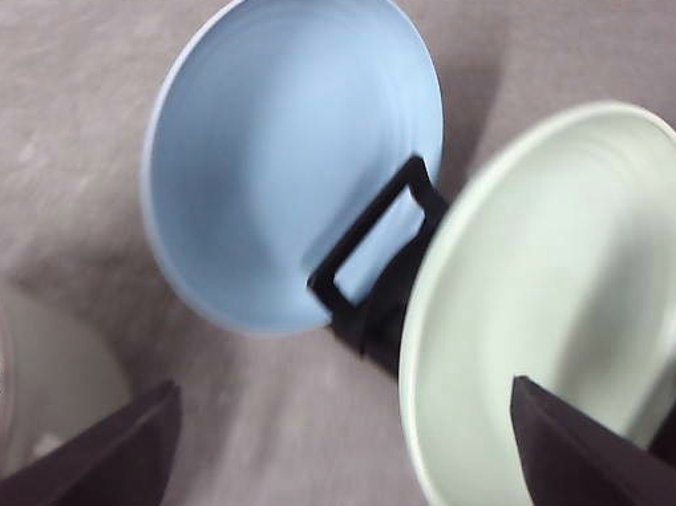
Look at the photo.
Distance between the spot at (488,45) and the spot at (395,379) please
[centimeters]
=> 27.7 centimeters
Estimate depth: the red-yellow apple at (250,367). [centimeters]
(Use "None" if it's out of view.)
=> None
is there a green plate here
(Y/N)
=> Y
